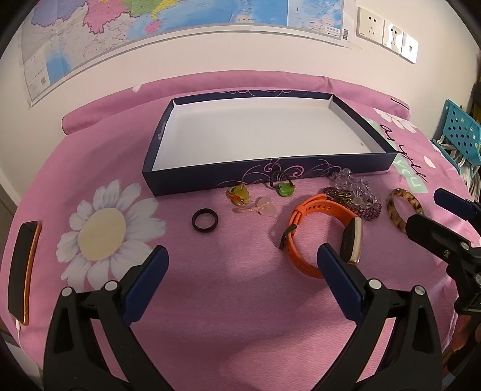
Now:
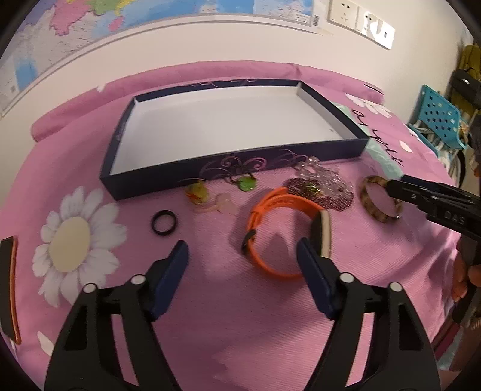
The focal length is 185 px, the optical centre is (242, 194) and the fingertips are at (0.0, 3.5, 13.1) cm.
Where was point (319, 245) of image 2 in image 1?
[351, 250]
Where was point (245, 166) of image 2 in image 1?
[285, 173]
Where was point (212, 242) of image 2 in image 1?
[252, 241]
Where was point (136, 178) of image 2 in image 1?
[178, 176]
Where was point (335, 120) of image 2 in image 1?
[365, 134]
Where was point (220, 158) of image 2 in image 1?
[262, 163]
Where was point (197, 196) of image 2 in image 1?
[240, 198]
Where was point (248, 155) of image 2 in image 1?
[288, 162]
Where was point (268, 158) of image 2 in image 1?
[306, 166]
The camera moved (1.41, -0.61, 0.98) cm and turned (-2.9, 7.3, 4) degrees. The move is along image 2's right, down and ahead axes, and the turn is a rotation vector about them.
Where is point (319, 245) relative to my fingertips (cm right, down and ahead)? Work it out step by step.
In image 1: (351, 250)
Lens distortion: too large to triangulate
Depth ≈ 11.3 cm
Right of the camera ≈ 5.2 cm
Down from the camera ≈ 3.5 cm
Offset = (right, down, depth) - fingertips = (5.2, 3.5, 11.3) - (0.0, 3.5, 13.1) = (5.2, 0.0, -1.8) cm
Between the fingers? no
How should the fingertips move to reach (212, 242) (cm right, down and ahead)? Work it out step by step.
In image 1: (252, 241)
Lens distortion: too large to triangulate
Depth ≈ 13.1 cm
Right of the camera = (x - centre x) × depth / focal length = (212 - 242) × 13.1 / 185 = -2.1 cm
Down from the camera = (y - centre y) × depth / focal length = (242 - 194) × 13.1 / 185 = 3.4 cm
Offset = (right, down, depth) - fingertips = (-2.1, 3.4, 13.1) - (0.0, 3.5, 13.1) = (-2.1, -0.1, 0.0) cm
Between the fingers? maybe
